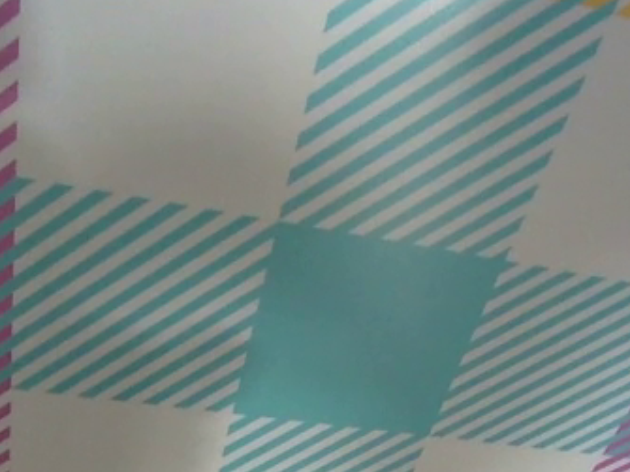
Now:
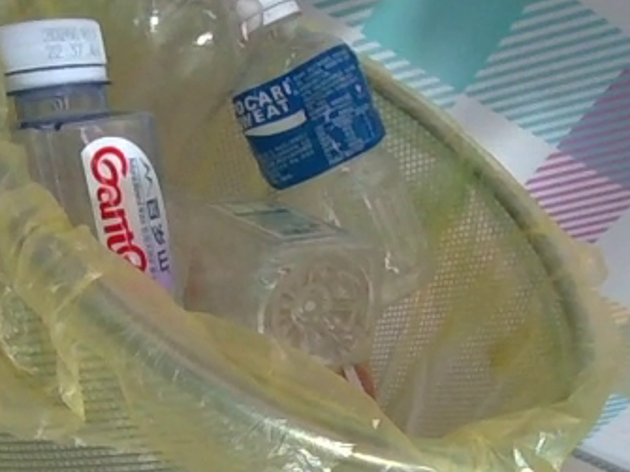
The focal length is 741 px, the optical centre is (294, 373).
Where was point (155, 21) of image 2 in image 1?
out of view
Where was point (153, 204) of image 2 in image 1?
out of view
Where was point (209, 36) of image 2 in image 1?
out of view
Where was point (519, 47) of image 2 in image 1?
[498, 357]
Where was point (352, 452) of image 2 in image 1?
out of view
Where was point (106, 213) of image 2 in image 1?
out of view
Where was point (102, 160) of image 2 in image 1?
out of view
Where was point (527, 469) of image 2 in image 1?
out of view
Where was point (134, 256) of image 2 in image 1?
out of view
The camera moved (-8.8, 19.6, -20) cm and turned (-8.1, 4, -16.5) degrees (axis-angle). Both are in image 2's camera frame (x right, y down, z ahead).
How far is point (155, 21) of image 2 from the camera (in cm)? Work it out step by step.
Match in image 1: out of view, so can't triangulate
Depth by eye ≈ 32.0 cm
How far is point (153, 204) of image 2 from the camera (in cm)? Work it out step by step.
Match in image 1: out of view, so can't triangulate
Depth by eye ≈ 23.4 cm
